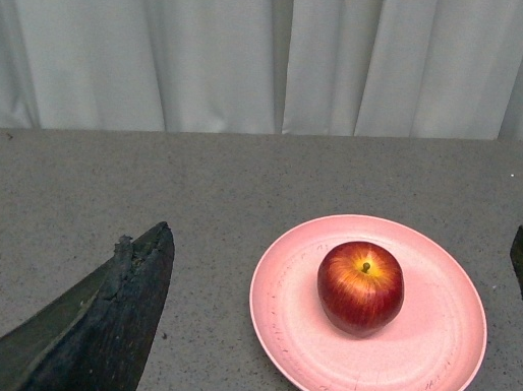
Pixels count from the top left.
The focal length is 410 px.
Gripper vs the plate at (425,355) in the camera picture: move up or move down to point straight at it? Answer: down
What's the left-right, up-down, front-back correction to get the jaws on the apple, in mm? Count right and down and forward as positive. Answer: [41, 200, 176]
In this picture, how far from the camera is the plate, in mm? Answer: 366
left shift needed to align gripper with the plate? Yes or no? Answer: No
